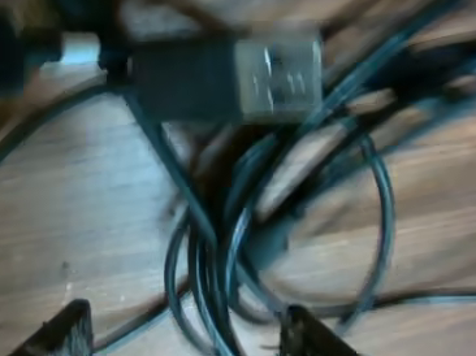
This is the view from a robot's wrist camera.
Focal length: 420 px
Query: Width of the plug at column 223, row 78 please.
Result: 1.3 cm
Query: distance from camera to the plug at column 223, row 78?
A. 13.1 cm B. 6.3 cm
Result: B.
Query: Before I go further, how long is the plug at column 223, row 78?
A. 1.4 cm B. 3.0 cm
Result: B.
